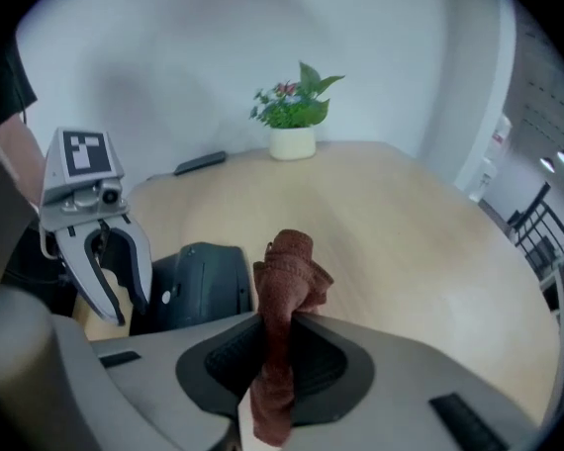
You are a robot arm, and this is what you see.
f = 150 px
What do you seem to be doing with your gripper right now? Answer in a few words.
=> Holding up a brown cloth
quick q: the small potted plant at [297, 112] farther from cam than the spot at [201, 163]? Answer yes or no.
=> No.
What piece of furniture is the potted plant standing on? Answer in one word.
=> Table
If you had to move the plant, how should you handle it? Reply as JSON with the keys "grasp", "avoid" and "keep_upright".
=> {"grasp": "the sides of the pot", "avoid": "squeezing or pulling the leaves", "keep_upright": true}
